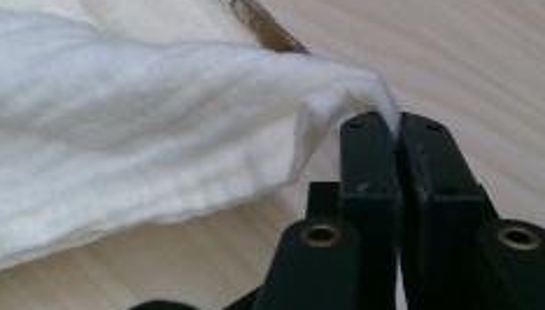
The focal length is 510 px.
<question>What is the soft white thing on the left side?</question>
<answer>It is a piece of white cloth.</answer>
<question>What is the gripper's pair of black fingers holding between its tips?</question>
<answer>A corner of the white cloth</answer>
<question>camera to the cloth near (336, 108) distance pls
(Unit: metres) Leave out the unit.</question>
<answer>0.127</answer>
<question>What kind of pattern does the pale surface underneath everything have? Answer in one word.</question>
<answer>Woodgrain</answer>
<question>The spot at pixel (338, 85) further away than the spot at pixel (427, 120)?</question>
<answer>Yes</answer>
